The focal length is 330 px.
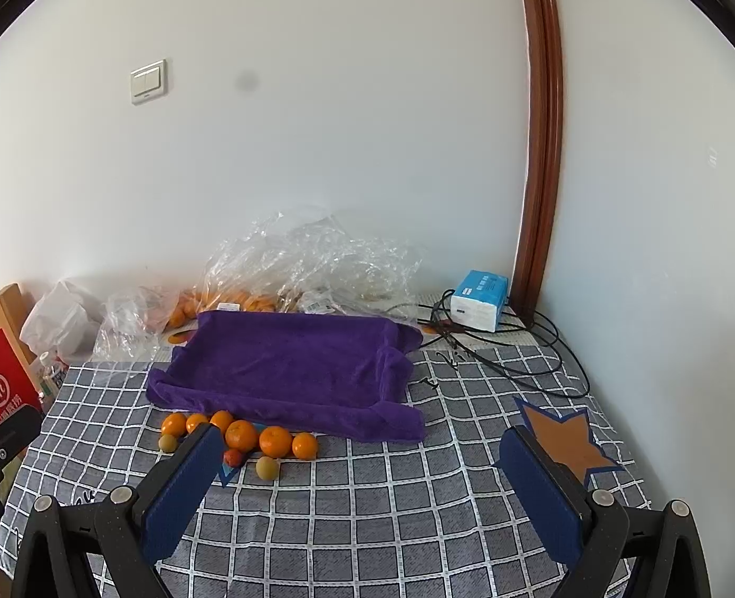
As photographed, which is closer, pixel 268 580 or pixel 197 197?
pixel 268 580

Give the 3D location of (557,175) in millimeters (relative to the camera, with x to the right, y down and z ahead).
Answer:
(388, -263, 554)

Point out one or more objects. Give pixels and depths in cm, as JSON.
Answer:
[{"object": "purple towel-lined tray", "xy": [292, 364], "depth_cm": 48.3}, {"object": "blue-white box", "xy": [479, 300], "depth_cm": 55.5}]

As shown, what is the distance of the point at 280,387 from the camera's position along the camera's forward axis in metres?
0.44

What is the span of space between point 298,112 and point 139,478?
2.112 feet

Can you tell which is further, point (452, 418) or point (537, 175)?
point (537, 175)

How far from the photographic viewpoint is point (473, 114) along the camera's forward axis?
1.822 ft

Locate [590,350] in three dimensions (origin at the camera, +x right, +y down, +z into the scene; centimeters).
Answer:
(41.3, 8.4, 49.2)

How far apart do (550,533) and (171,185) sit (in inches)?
29.45

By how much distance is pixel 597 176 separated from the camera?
44.0 centimetres

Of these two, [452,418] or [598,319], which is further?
[598,319]

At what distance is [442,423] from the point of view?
377mm

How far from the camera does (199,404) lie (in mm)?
385

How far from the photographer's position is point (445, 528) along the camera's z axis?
10.08 inches

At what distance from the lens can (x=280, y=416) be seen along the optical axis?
0.37 meters

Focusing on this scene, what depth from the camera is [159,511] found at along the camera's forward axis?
0.06 m

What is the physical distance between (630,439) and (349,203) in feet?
2.18

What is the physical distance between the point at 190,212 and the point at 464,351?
60.2 cm
